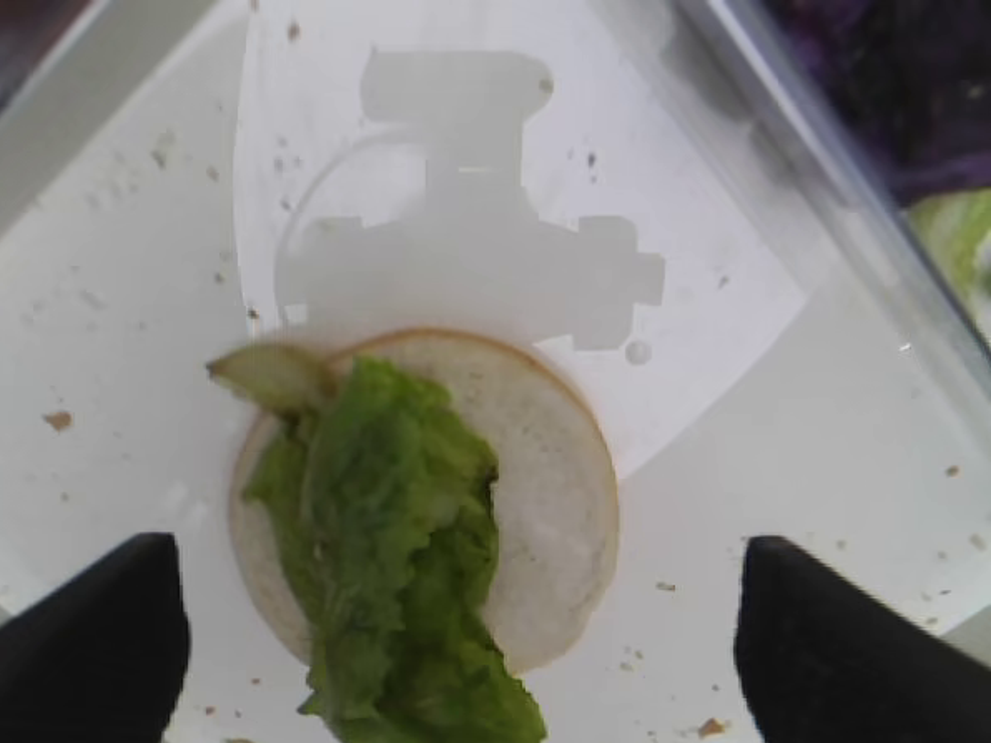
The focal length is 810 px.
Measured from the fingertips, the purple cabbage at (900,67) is 12.6 cm away.
